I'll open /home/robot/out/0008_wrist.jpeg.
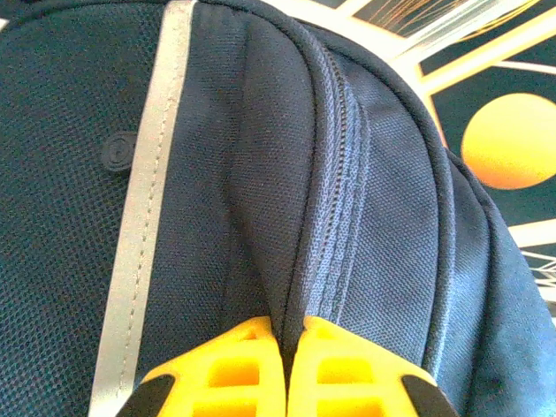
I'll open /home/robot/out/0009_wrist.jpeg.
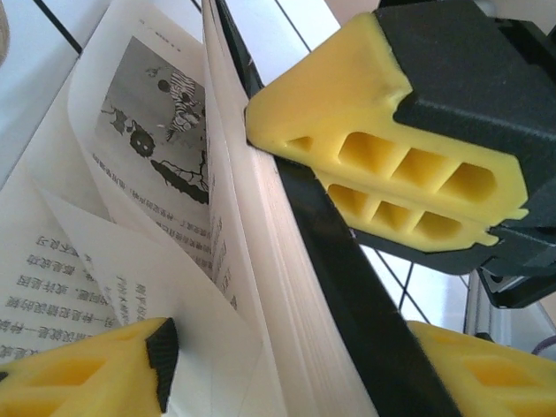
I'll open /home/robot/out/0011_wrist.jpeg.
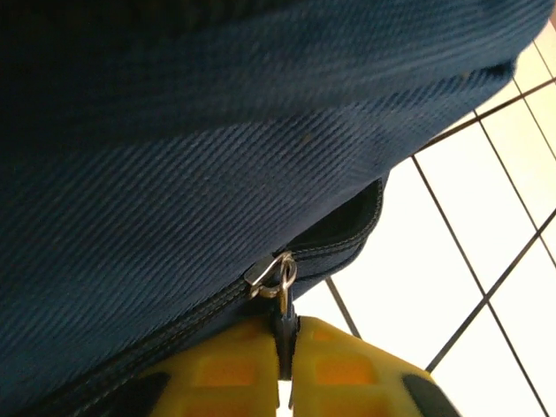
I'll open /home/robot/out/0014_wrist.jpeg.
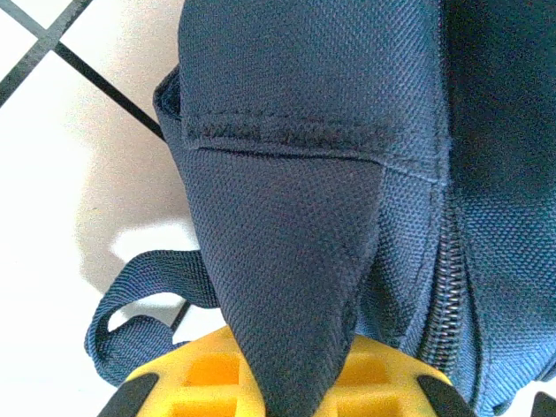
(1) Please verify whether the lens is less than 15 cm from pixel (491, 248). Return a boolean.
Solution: True
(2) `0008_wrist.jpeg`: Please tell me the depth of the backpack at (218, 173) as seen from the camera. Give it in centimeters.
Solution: 9.6 cm.
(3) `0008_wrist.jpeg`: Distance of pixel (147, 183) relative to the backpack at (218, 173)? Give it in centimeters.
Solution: 2.0 cm.
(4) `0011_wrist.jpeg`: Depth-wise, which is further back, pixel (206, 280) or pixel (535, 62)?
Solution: Pixel (535, 62).
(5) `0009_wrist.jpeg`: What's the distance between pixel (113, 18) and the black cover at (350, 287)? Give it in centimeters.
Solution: 20.0 cm.
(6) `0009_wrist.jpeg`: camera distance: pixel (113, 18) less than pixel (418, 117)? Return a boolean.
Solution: False
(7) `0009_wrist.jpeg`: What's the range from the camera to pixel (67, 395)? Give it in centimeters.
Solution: 5.8 cm.
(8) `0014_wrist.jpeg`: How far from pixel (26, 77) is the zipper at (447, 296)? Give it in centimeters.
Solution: 13.0 cm.
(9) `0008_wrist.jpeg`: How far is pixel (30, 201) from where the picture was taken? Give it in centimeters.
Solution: 9.8 cm.
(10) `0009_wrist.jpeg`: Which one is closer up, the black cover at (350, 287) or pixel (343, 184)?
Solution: The black cover at (350, 287).
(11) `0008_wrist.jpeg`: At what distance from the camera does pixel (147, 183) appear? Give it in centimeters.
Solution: 9.6 cm.
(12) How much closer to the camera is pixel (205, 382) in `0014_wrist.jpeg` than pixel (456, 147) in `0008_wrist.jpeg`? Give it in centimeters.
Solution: 65.5 cm.
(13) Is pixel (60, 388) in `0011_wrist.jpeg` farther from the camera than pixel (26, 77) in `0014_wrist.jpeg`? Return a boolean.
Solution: False
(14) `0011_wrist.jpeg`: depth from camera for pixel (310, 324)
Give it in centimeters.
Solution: 8.6 cm.
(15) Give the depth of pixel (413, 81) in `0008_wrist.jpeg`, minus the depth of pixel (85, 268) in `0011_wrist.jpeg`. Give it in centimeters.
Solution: 70.6 cm.
